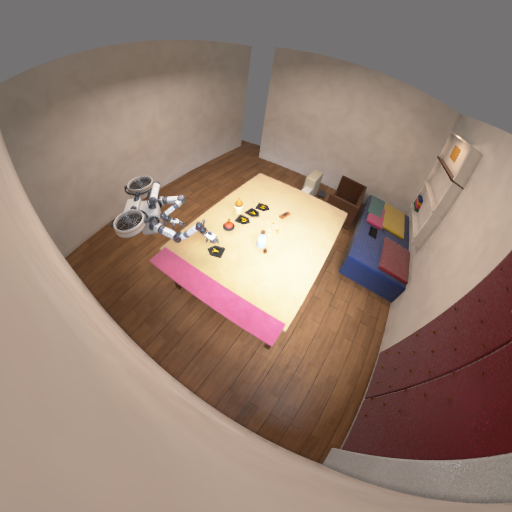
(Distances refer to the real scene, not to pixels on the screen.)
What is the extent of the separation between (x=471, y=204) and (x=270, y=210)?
2.336 m

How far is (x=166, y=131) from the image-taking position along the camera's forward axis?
10.519 feet

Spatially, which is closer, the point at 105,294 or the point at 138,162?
the point at 105,294

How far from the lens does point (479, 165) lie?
4.621 ft

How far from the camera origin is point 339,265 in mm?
3114

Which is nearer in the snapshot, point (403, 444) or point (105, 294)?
point (403, 444)

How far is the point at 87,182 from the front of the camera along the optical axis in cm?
241.7

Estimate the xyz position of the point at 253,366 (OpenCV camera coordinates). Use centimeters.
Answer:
(-2.6, 113.7, 209.3)

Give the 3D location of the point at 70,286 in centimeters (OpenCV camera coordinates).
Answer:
(-66.7, 11.0, 59.8)

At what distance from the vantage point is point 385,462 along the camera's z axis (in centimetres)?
74.6

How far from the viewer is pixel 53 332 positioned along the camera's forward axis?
147 millimetres

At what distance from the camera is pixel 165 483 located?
7.3 centimetres

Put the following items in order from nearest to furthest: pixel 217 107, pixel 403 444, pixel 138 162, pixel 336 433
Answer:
pixel 403 444 < pixel 336 433 < pixel 138 162 < pixel 217 107

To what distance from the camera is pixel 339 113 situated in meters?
3.396

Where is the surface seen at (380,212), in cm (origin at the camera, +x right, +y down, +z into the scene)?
(219.1, -76.5, 343.7)

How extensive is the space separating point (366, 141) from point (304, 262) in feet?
10.103

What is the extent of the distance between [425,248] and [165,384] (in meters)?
3.167

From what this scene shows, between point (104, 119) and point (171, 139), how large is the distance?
4.667ft

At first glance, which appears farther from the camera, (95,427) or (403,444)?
(403,444)

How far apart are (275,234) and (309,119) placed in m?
3.047

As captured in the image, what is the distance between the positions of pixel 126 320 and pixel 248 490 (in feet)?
8.528

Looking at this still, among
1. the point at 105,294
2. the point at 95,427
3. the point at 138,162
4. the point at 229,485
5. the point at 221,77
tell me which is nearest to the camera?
the point at 95,427

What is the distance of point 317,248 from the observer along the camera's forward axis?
2263 millimetres
